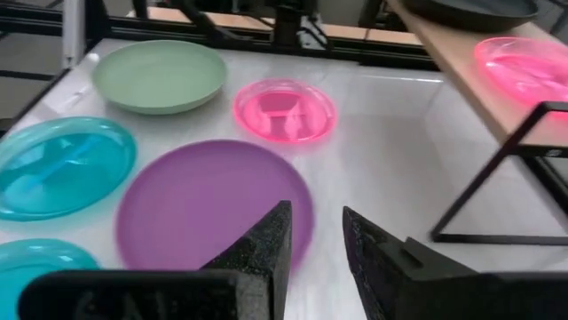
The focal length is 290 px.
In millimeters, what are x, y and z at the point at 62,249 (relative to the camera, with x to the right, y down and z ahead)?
(-198, 78, 254)

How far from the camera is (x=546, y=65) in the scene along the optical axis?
0.943 ft

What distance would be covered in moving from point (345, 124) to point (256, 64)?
0.21m

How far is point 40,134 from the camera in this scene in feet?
1.13

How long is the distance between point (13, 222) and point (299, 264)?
0.28 meters

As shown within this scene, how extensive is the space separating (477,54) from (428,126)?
0.569 feet

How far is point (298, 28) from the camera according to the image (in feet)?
1.80

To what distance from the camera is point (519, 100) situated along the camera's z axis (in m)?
0.25

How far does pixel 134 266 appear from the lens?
24.4 centimetres

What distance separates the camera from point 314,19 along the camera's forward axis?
21.95 inches

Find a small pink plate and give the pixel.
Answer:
(284, 111)

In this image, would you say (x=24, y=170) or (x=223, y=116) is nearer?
(x=24, y=170)

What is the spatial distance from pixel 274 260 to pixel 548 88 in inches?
13.15

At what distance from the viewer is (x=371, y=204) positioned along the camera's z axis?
0.34 m

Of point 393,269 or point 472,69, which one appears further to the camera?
point 472,69

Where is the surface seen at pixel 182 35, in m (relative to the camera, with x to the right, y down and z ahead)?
(-0.197, -0.245, 0.554)

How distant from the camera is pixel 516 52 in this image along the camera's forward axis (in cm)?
29.5

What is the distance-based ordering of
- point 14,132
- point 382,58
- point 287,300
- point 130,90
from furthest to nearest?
point 382,58, point 130,90, point 14,132, point 287,300
